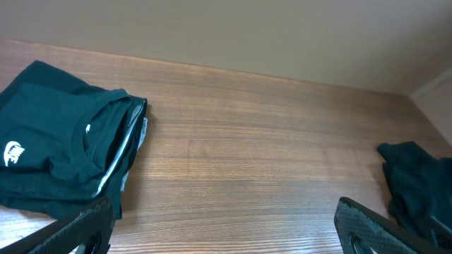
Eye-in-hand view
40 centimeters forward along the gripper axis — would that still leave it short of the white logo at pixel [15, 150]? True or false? False.
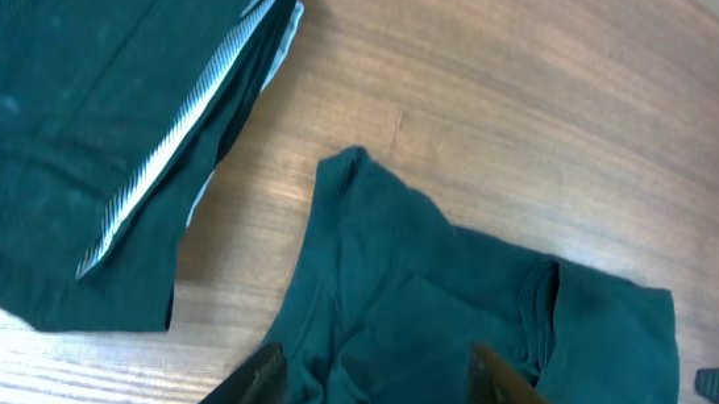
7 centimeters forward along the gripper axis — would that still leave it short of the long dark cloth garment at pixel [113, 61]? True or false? True.
